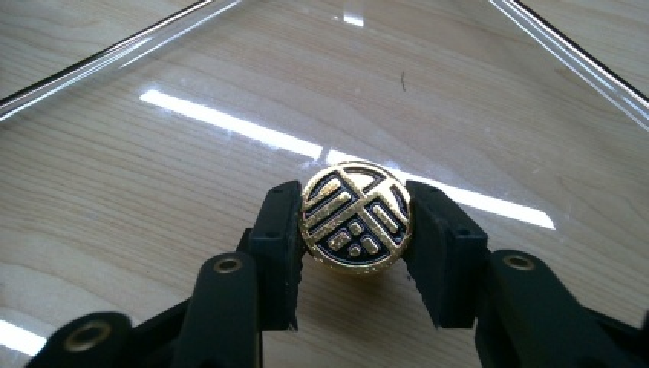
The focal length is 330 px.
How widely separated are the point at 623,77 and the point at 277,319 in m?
0.194

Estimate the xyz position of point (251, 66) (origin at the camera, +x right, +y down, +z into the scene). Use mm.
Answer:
(-33, -54, 153)

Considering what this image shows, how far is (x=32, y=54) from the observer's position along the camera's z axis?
0.151 m

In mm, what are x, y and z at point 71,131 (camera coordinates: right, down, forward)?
(-106, -23, 139)

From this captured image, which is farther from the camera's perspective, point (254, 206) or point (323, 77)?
point (323, 77)

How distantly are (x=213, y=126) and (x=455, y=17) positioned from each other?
13.1 centimetres

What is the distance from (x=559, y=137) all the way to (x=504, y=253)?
107 mm

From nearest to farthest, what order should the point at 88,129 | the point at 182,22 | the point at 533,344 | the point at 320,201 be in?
1. the point at 533,344
2. the point at 320,201
3. the point at 88,129
4. the point at 182,22

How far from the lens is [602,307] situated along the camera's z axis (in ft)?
0.403

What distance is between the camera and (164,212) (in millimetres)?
129

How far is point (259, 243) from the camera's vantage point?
71mm

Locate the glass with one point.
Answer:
(230,115)

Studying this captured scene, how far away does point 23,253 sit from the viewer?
12.2 cm

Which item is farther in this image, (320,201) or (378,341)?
(378,341)

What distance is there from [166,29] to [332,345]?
158mm

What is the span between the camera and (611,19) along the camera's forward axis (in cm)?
17.0

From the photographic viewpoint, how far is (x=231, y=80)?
0.150m

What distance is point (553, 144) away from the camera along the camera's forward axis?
14.5 cm
